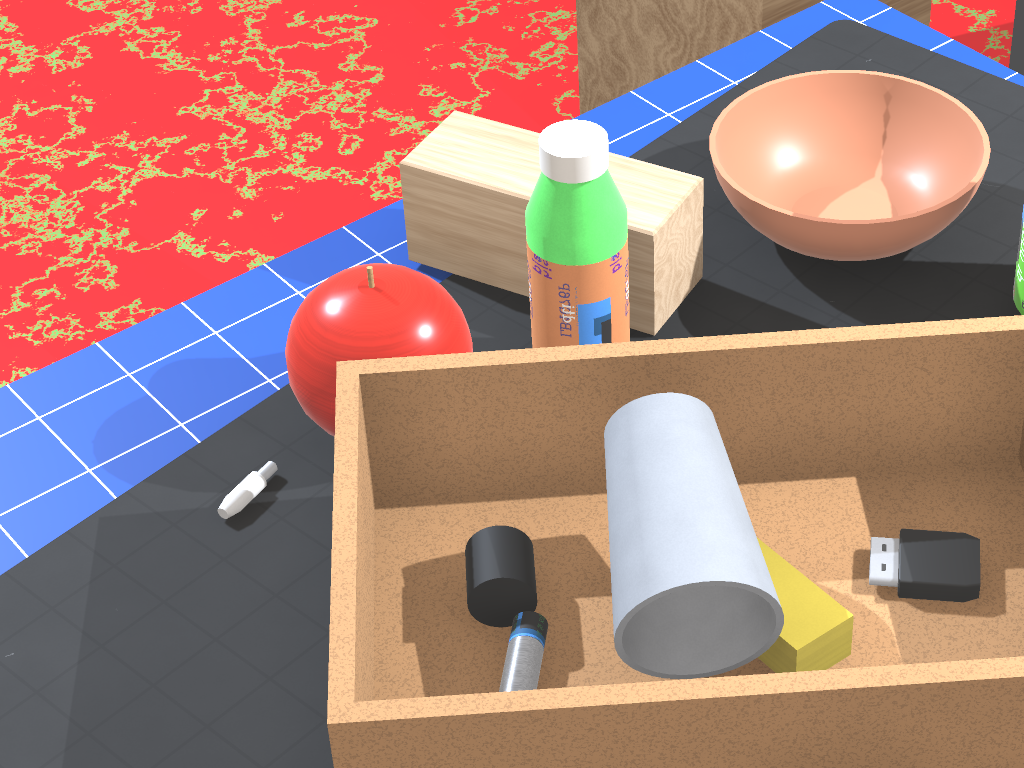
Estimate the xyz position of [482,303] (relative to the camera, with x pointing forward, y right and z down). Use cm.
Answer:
(105.3, -1.4, -3.9)

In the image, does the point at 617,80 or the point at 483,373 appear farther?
the point at 617,80

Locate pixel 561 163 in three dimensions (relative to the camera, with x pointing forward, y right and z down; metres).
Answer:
(0.923, 0.021, -0.094)

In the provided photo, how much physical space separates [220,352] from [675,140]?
28.0 cm

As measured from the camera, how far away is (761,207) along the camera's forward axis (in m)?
1.025

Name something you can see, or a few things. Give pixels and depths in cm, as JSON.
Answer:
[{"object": "battery", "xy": [524, 652], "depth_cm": 85.1}, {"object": "cylinder", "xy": [500, 575], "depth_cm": 86.4}]

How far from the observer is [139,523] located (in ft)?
3.099

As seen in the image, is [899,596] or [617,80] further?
[617,80]

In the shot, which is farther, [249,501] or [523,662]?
[249,501]

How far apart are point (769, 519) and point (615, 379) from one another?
91 millimetres

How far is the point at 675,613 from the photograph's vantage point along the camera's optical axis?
0.858m

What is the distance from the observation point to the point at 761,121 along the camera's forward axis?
43.59 inches

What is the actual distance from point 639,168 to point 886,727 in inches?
13.92

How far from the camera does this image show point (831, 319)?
103.0cm

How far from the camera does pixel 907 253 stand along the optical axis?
1067 millimetres

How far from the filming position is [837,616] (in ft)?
2.776

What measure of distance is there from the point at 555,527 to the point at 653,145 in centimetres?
30.0

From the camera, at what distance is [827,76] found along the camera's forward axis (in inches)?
43.72
